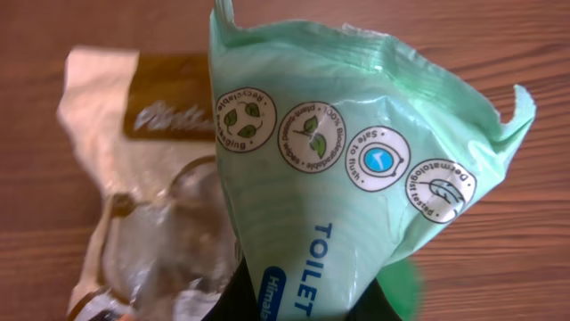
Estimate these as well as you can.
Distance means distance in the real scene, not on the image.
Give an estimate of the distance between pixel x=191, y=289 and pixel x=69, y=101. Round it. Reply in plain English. Roughly 0.15 metres.
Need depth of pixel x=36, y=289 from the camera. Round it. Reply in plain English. 0.22 metres from the camera.
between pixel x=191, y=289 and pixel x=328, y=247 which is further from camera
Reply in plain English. My answer is pixel x=191, y=289.
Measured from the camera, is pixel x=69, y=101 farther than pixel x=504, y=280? No.
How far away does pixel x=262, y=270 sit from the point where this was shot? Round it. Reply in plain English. Roughly 0.06 metres from the viewpoint.
